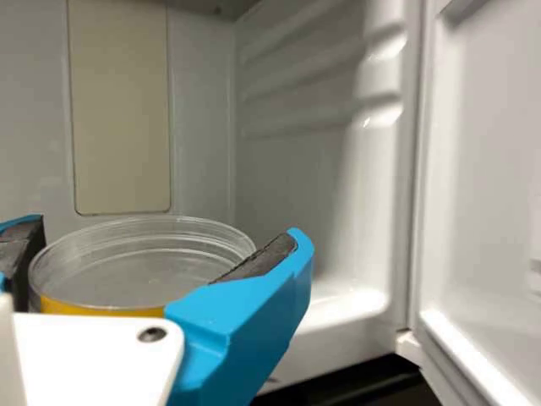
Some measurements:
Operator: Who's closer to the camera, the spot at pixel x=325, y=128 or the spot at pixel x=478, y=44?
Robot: The spot at pixel x=478, y=44.
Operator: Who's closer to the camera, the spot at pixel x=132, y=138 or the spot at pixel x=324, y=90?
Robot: The spot at pixel x=324, y=90.
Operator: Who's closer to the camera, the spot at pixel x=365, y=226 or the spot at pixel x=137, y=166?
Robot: The spot at pixel x=365, y=226.
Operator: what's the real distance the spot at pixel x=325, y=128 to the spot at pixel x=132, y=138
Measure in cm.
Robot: About 21.9 cm.
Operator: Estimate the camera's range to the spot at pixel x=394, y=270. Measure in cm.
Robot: About 25.6 cm.
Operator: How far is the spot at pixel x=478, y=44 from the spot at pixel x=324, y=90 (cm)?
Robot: About 12.8 cm.
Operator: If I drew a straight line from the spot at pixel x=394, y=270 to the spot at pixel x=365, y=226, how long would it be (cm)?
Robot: About 3.6 cm.
